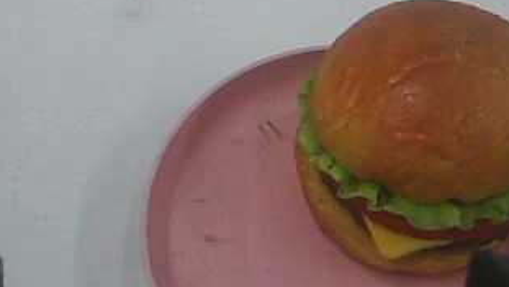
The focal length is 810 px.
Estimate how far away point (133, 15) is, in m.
0.50
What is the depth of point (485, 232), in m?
0.34
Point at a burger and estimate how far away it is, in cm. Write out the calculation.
Pixel: (429, 140)
Edge pixels: (396, 2), (453, 270)
Span in the image = sqrt((453 - 396)^2 + (270 - 2)^2) = 274 px
Real span ≈ 12.1 cm
Depth = focal length * real span / span in the image = 810 * 12.1 / 274 = 35.8 cm
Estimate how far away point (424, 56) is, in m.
0.34
